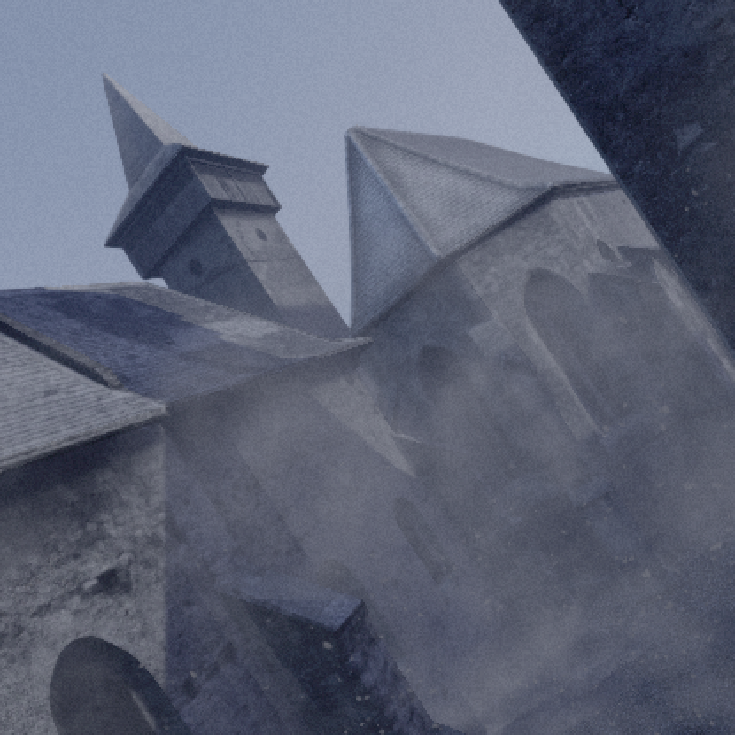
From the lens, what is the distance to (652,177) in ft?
16.5

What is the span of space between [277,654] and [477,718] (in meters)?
5.06

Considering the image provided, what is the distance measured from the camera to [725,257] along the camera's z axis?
4883mm

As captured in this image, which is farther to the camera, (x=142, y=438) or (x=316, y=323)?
(x=316, y=323)

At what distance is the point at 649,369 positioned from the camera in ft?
39.3

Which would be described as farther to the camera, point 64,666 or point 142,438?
point 142,438

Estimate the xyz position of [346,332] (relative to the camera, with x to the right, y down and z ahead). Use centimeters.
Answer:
(-77, -112, 1990)

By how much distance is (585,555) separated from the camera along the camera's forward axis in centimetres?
1175

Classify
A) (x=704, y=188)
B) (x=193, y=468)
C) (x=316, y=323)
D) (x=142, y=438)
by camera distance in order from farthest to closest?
(x=316, y=323)
(x=193, y=468)
(x=142, y=438)
(x=704, y=188)

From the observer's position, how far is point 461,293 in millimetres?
11885

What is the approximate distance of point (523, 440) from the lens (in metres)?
11.9

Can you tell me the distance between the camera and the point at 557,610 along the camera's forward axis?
38.3 ft

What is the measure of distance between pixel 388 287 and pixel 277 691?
8.75 metres

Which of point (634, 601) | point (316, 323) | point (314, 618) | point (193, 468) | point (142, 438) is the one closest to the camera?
point (314, 618)

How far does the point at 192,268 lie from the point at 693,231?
15912 millimetres

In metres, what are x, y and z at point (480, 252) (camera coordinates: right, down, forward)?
(2.26, -2.24, 11.94)

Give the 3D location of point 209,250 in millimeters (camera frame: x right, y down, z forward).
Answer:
(-4907, -3506, 17992)

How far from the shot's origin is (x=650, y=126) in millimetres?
5006

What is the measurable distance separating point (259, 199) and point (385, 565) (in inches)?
551

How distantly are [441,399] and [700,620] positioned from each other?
6.41 m

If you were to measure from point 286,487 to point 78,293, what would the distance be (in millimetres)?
7071

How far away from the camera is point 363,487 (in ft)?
34.2

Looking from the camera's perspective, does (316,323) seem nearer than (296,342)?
No
